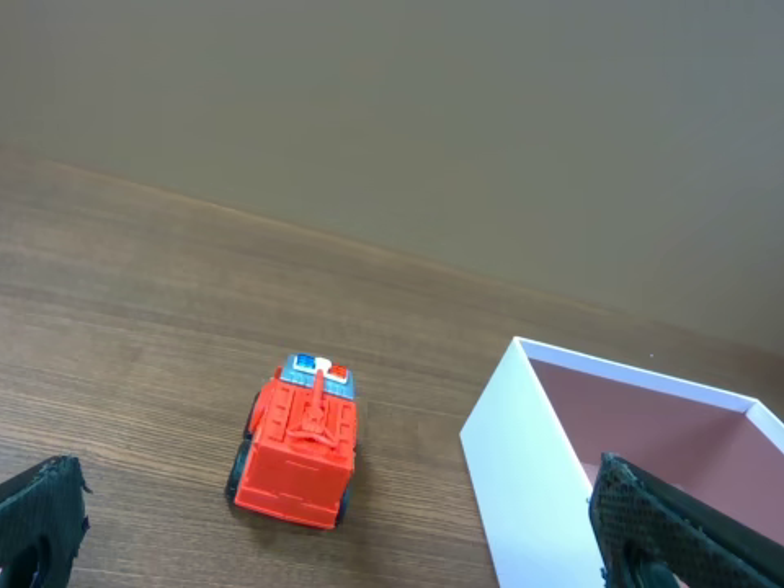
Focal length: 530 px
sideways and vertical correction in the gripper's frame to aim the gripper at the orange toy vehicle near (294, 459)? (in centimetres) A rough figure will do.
Left 2cm / down 10cm.
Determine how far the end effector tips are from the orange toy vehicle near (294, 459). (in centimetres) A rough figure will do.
16cm.
